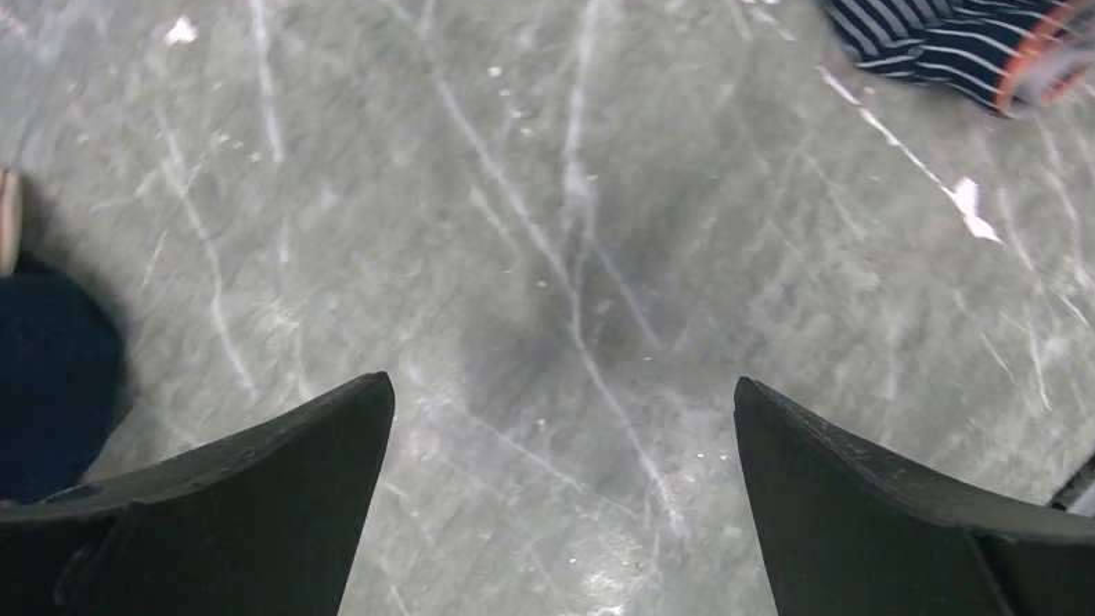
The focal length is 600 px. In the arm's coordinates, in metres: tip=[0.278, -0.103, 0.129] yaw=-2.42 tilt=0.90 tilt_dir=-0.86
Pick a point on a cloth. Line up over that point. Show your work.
Cloth: at (58, 334)
Going straight down, the gripper lands at: (568, 363)
Offset right in the picture: about -0.196 m
Offset up in the picture: about 0.012 m
Picture right, in the arm's axes = (cos(yaw), sin(yaw)) = (cos(-2.42), sin(-2.42)) = (-0.751, -0.661)
Picture up, in the arm's axes = (-sin(yaw), cos(yaw)) = (0.661, -0.751)
Move = offset right * picture right + offset up * picture up = -0.196 * (-0.751, -0.661) + 0.012 * (0.661, -0.751) = (0.155, 0.121) m
Goal = tip + move = (0.278, -0.103) + (0.155, 0.121) = (0.433, 0.018) m
Length of the move = sqrt(0.155^2 + 0.121^2) = 0.197 m
Lined up to begin with (within 0.02 m)? 0.197 >= 0.02, so no
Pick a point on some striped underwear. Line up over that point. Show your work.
Striped underwear: at (1000, 40)
Going straight down, the gripper lands at: (568, 363)
Offset right in the picture: about 0.157 m
Offset up in the picture: about 0.122 m
Picture right, in the arm's axes = (cos(yaw), sin(yaw)) = (cos(-2.42), sin(-2.42)) = (-0.751, -0.661)
Picture up, in the arm's axes = (-sin(yaw), cos(yaw)) = (0.661, -0.751)
Move = offset right * picture right + offset up * picture up = 0.157 * (-0.751, -0.661) + 0.122 * (0.661, -0.751) = (-0.037, -0.195) m
Goal = tip + move = (0.278, -0.103) + (-0.037, -0.195) = (0.241, -0.298) m
Length of the move = sqrt((-0.037)^2 + (-0.195)^2) = 0.198 m
Lined up to begin with (within 0.02 m)? 0.198 >= 0.02, so no
